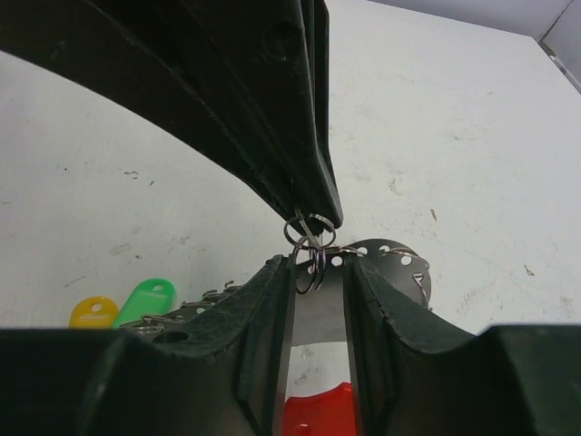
Question for the scene: gripper goes 10 mm ahead in its facing direction — is the green tag seen at <152, 299> still beyond it? Write 1 for yes and 0 for no.
=> 1
Which way must you shift to be aligned with the yellow tag seen at <93, 315>: left or right?
=> left
Depth of the yellow tag seen at <93, 315> from the viewer?
=> 209 mm
Sideways, where's the green tag seen at <152, 299> compared to the fingertips?
=> left 95 mm
